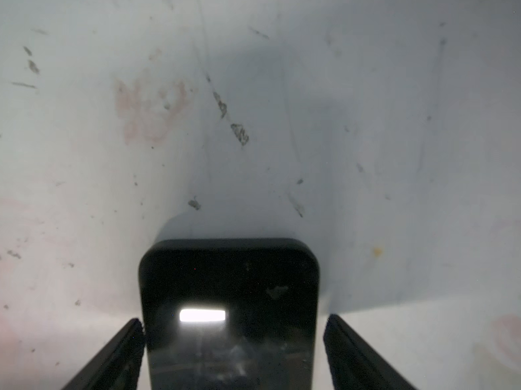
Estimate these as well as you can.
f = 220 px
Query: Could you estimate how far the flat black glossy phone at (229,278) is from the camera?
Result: Its depth is about 91 millimeters.
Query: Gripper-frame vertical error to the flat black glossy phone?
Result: Jog 20 millimeters up.
